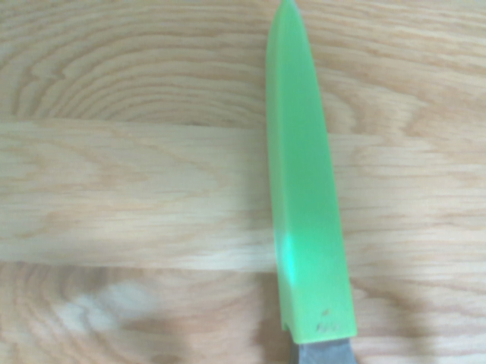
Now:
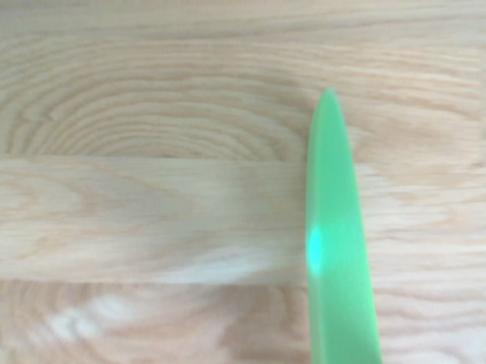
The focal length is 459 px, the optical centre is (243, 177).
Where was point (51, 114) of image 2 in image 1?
[64, 71]
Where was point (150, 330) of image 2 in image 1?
[175, 322]
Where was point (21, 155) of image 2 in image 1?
[28, 117]
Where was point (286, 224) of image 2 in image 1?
hidden
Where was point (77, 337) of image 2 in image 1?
[90, 330]
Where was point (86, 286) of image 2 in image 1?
[102, 270]
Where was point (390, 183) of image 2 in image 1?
[449, 160]
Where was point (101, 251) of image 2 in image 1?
[119, 230]
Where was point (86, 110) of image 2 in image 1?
[104, 68]
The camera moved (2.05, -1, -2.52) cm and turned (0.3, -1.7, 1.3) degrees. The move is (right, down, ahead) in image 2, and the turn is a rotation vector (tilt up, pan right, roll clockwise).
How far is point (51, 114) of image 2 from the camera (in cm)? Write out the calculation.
In image 1: (64, 71)
Lens distortion: small
Without the rotation = (64, 71) rotated by (-0.3, 1.7, -1.3) degrees = (77, 79)
Disparity in y = 79 - 114 = -35 px
Pixels from centre = 79 - 177 = -98 px
Depth = (focal length × move down - pixels from centre × move ahead) / disparity = (459 × (-1) - (-98) × (-2.52)) / (-35) = (-459 - 246.96) / (-35) = -705.96 / (-35) = 20.2 cm
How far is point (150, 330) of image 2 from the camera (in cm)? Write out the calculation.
In image 1: (175, 322)
Lens distortion: small
Without the rotation = (175, 322) rotated by (-0.3, 1.7, -1.3) degrees = (192, 325)
Disparity in x = 192 - 150 = 42 px
Pixels from centre = 192 - 243 = -51 px
Depth = (focal length × move right - pixels from centre × move ahead) / disparity = (459 × 2.05 - (-51) × (-2.52)) / 42 = (940.95 - 128.52) / 42 = 812.43 / 42 = 19.3 cm
